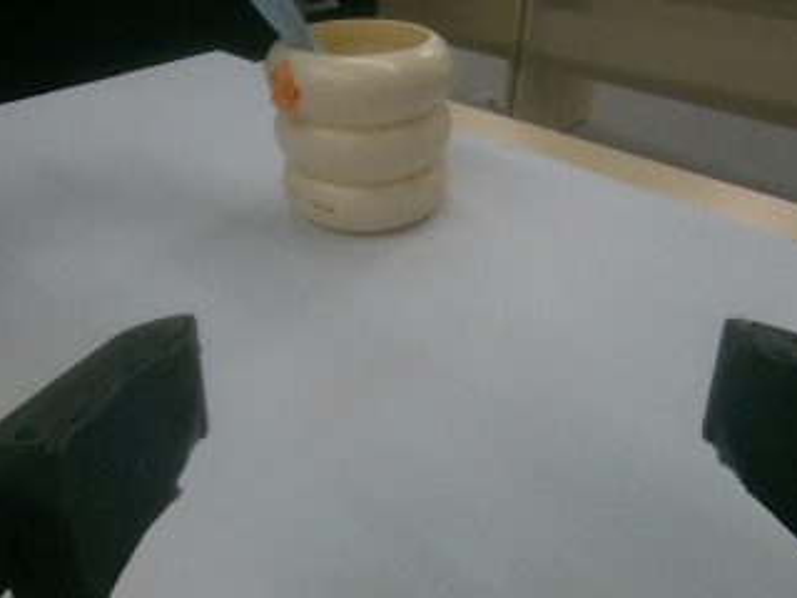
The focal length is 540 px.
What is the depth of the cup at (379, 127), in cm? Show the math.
Real size ≈ 9.7 cm
Opposite edges: (275, 127), (449, 127)
Apparent size = 449 - 275 = 174 px
Distance = focal length · real size / apparent size = 540 · 9.7 / 174 = 30.1 cm
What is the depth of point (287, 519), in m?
0.184
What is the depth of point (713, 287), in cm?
28.4
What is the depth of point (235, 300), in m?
0.272
